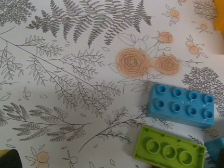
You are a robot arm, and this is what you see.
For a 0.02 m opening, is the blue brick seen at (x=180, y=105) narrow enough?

no

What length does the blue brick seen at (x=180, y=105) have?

0.064 m

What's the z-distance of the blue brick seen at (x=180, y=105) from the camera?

0.196 m

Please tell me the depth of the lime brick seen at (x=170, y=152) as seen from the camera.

0.191 m

